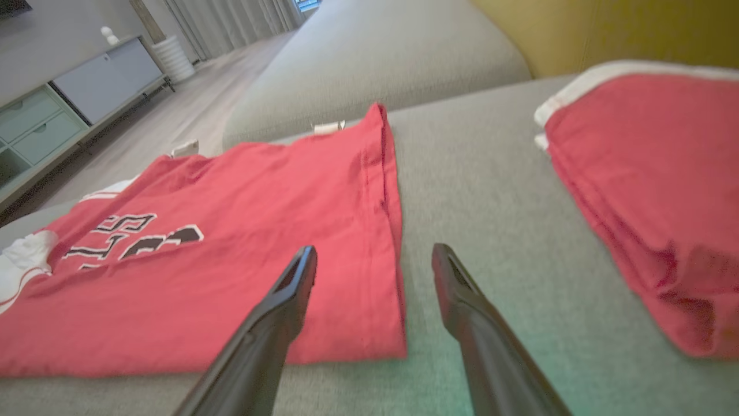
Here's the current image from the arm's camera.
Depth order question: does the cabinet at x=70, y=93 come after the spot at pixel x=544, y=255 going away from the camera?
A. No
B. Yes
B
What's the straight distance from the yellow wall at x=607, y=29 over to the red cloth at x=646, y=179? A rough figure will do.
1 ft.
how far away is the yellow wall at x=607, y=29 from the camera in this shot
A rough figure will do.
1 ft.
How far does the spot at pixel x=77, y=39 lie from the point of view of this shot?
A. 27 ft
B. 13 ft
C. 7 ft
C
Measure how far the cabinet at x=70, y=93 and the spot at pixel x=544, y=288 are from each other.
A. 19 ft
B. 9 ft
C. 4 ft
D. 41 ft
B
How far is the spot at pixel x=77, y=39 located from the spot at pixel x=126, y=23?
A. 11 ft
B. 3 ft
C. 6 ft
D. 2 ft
D
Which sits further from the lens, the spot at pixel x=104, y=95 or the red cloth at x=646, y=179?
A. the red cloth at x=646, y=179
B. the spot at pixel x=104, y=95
B
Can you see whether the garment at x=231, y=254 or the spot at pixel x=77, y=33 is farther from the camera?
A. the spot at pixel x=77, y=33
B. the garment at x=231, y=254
A
